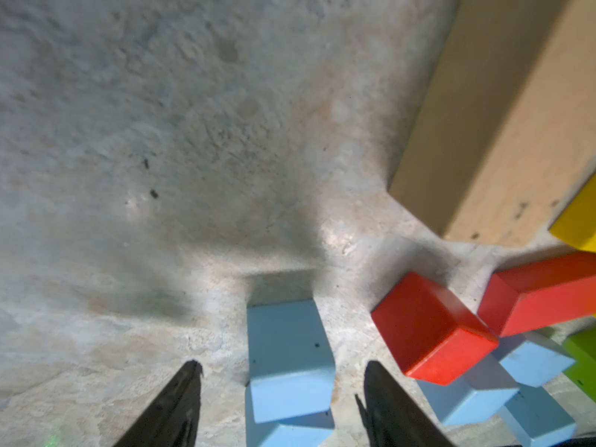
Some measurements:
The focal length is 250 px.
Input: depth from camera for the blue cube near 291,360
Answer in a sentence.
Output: Relative to the camera, the blue cube near 291,360 sits at a depth of 9 cm.
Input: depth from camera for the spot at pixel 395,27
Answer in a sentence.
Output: Relative to the camera, the spot at pixel 395,27 sits at a depth of 7 cm.
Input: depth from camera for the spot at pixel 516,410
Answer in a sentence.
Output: Relative to the camera, the spot at pixel 516,410 sits at a depth of 19 cm.
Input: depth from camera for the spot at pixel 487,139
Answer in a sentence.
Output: Relative to the camera, the spot at pixel 487,139 sits at a depth of 6 cm.
